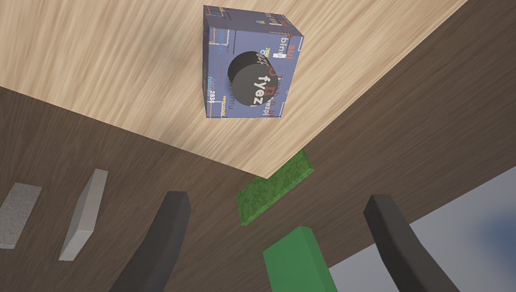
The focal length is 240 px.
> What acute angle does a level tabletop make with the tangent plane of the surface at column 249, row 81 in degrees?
0°.
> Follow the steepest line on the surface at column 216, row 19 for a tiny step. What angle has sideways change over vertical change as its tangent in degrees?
0°.
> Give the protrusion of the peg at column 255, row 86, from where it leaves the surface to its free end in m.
0.027 m.
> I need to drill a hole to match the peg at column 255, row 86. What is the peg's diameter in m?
0.046 m.
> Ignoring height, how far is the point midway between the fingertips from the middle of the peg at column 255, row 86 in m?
0.026 m.
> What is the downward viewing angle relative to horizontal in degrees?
43°.
